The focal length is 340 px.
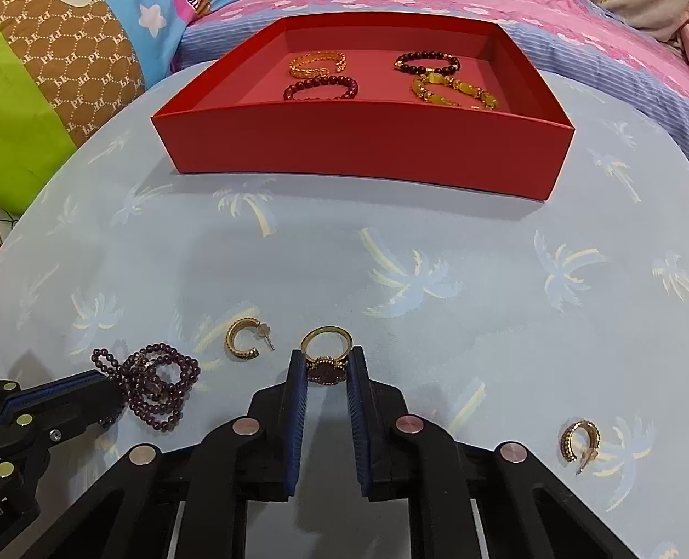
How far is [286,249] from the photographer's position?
161 mm

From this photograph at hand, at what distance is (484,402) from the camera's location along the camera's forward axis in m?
0.11

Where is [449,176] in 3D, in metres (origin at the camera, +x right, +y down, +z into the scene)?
(0.056, -0.055, 0.169)

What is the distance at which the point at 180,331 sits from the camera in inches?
5.55

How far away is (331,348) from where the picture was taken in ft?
0.43

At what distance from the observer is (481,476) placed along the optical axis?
0.217 ft

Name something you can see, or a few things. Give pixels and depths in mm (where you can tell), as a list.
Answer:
- round table (517, 293): 137 mm
- gold hoop earring (244, 340)
- red tray (364, 143): 164 mm

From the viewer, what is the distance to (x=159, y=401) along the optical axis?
121mm

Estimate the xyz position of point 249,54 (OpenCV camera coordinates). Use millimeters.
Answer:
(-86, -210, 257)

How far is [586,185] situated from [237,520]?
9.39 inches

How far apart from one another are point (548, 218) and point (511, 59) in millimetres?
166

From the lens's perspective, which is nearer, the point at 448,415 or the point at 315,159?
the point at 448,415

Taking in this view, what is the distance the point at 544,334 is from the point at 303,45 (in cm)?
37.2

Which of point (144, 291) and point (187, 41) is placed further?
point (187, 41)

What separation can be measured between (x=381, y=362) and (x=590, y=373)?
0.300 ft

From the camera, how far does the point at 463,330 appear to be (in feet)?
0.43

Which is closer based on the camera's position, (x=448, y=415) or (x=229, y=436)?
(x=229, y=436)

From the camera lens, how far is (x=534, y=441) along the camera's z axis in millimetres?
102
